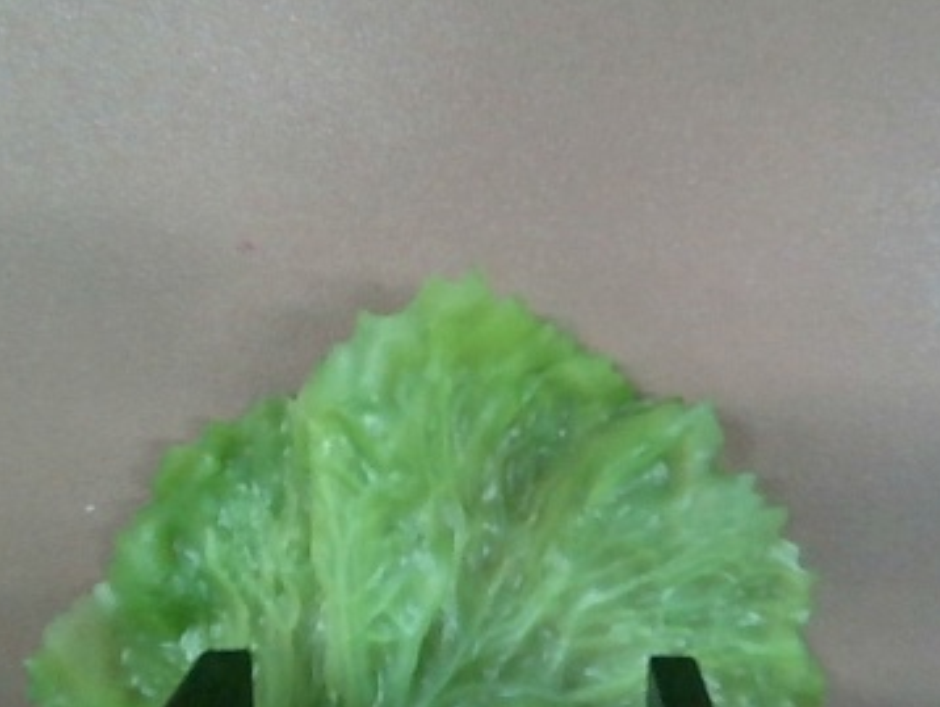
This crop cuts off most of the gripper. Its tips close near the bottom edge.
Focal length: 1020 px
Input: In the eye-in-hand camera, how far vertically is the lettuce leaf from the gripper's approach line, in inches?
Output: In the eye-in-hand camera, the up/down gap between the gripper's aim and the lettuce leaf is 1.1 in up.
